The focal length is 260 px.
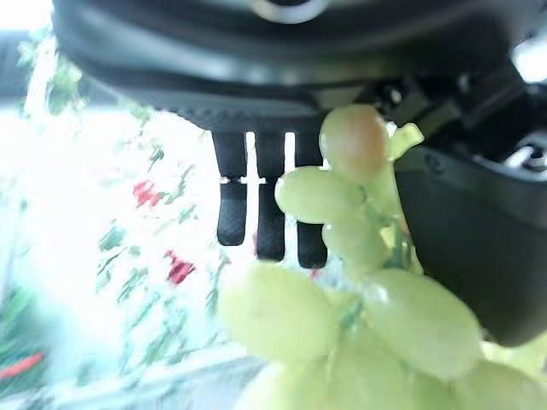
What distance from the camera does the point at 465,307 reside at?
0.217 ft

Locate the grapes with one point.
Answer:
[360,290]

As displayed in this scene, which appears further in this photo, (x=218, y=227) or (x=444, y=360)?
(x=218, y=227)

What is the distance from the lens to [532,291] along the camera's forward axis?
6.1cm

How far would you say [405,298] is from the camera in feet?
0.216

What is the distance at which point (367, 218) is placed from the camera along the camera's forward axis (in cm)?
8.2

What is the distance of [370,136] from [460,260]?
38 mm

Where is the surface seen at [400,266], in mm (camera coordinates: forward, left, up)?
(76, -34, -16)

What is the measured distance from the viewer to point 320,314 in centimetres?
6.9

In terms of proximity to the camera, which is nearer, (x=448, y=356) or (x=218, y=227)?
(x=448, y=356)

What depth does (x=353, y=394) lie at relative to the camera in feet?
0.209

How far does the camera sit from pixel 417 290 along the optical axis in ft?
0.219

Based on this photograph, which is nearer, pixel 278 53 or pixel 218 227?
pixel 278 53

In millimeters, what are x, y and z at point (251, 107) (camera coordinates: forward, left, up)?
(63, 8, 26)

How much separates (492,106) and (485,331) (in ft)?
0.190

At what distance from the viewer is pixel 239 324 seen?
66mm

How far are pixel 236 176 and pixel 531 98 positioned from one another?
0.360 ft

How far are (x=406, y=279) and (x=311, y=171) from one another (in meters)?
0.042
